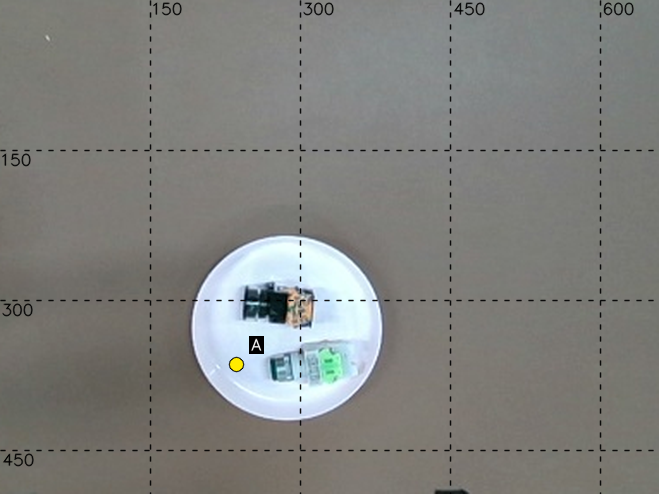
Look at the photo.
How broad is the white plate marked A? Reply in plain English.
My estimate is 0.19 m.
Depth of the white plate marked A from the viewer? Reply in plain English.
I'd estimate 0.66 m.
